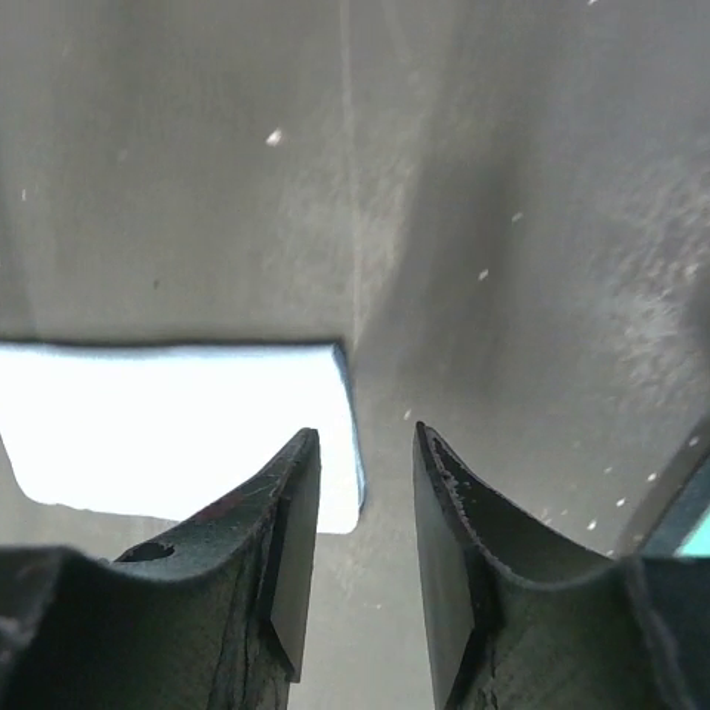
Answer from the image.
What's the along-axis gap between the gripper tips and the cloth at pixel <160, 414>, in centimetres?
3.0 cm
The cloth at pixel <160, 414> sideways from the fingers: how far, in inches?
2.8 in left
